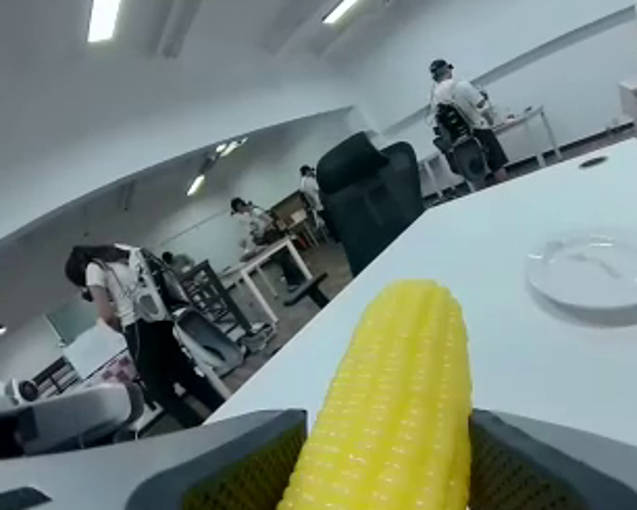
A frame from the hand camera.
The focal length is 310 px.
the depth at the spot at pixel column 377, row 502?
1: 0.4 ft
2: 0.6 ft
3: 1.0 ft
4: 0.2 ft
4
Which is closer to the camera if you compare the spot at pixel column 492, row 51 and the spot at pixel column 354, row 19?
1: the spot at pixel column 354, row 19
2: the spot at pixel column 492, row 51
2
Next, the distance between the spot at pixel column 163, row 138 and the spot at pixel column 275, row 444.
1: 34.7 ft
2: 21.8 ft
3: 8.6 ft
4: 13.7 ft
4
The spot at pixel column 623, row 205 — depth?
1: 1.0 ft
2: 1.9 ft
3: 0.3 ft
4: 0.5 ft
1
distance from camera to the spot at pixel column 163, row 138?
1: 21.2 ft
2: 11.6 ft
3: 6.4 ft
2
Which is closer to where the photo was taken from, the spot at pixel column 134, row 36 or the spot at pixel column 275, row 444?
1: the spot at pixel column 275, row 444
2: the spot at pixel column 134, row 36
1
